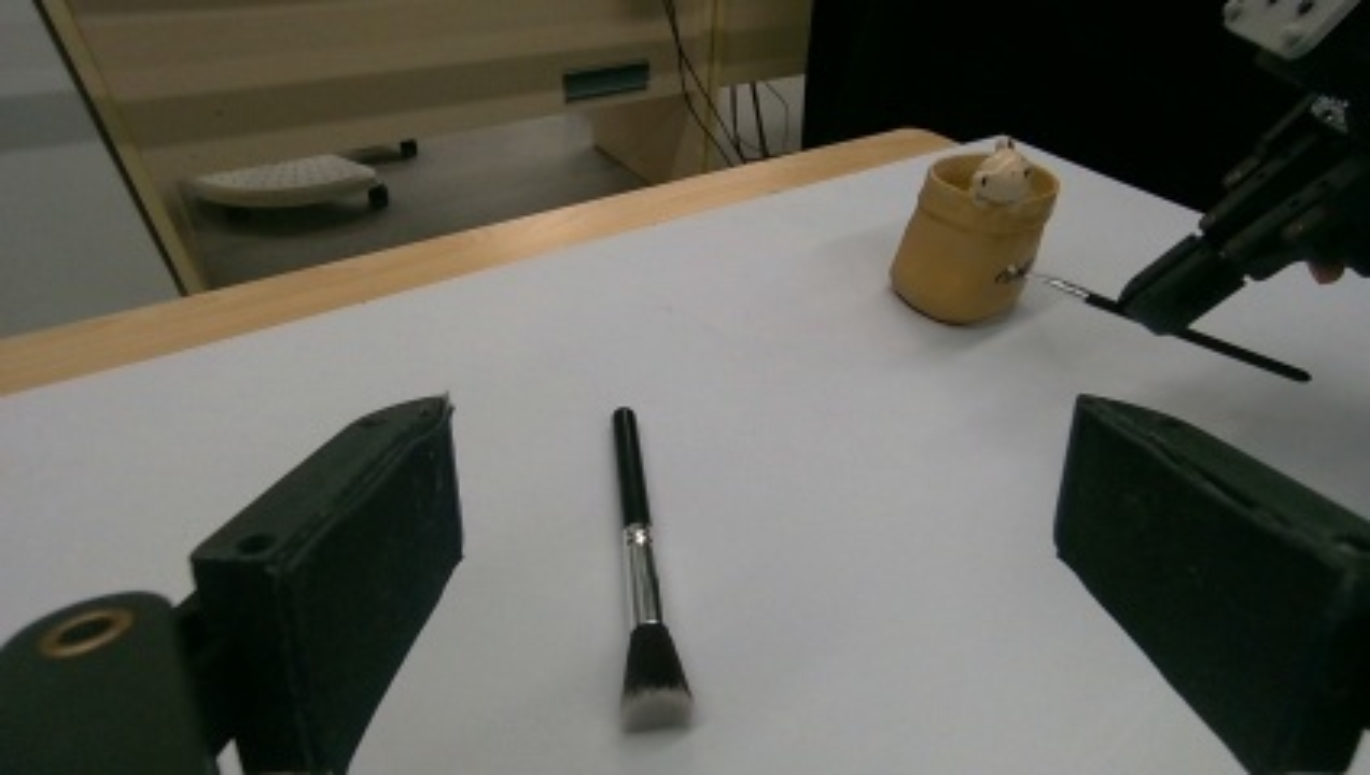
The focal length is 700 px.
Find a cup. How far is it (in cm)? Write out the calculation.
Location: (967, 247)
Endpoints: (913, 216), (1032, 259)
Size in pixels = sqrt((1032 - 913)^2 + (259 - 216)^2) = 127 px
Real size ≈ 7.2 cm
Depth = focal length * real size / size in pixels = 700 * 7.2 / 127 = 39.7 cm
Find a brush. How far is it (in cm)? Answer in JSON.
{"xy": [657, 702], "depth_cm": 22.2}
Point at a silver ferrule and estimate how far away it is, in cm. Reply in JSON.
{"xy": [644, 592], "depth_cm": 25.6}
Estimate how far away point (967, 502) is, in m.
0.308
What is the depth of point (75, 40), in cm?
104.6
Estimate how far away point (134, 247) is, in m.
1.206
